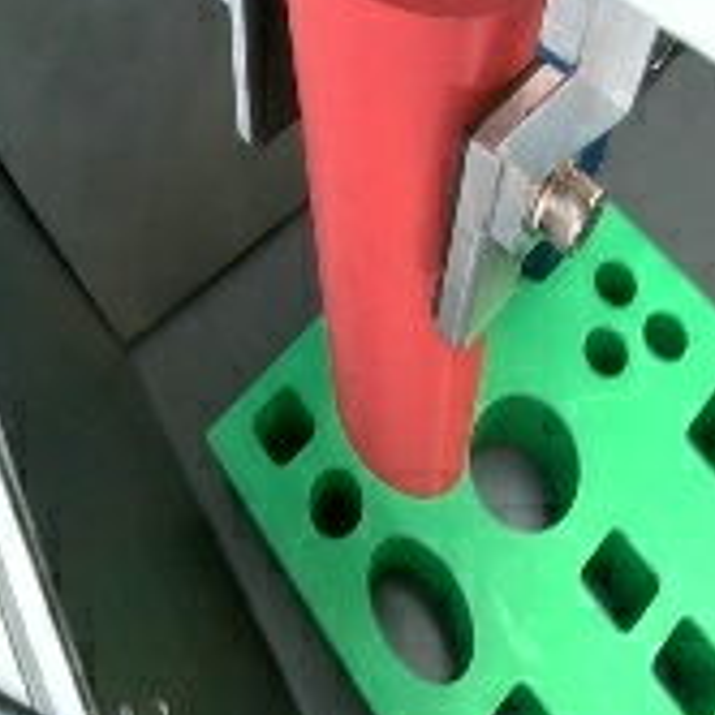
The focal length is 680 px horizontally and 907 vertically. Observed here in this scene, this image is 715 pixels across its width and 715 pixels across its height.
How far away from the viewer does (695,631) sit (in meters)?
0.306

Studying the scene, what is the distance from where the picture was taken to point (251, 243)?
1.397ft

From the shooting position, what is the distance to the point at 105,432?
31.6cm

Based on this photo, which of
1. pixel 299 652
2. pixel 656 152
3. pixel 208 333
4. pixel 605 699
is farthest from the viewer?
pixel 656 152

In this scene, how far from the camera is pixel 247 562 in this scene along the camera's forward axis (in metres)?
0.364

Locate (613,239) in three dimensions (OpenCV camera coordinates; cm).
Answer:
(13.8, -4.8, 37.0)

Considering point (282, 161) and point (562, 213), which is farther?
point (282, 161)

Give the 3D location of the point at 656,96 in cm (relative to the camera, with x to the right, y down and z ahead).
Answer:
(20.5, -13.4, 46.8)

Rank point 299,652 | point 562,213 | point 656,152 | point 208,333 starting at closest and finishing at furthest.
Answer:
point 562,213, point 299,652, point 208,333, point 656,152

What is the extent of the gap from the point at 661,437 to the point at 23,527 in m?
0.344

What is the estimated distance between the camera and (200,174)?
0.402m

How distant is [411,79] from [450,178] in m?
0.024

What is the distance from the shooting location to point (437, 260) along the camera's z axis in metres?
0.160

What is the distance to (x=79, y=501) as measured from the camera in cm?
26.0

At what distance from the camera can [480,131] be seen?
12.0cm

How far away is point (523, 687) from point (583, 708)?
0.082 ft

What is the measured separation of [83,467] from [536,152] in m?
0.226

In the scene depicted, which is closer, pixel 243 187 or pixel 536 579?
pixel 536 579

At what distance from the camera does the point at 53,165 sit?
365 mm

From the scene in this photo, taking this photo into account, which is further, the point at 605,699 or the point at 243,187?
the point at 243,187

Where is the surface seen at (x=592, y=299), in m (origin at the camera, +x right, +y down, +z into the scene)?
(0.122, -0.023, 0.358)

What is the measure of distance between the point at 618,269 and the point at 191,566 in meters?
0.251

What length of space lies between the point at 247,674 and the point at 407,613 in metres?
0.089
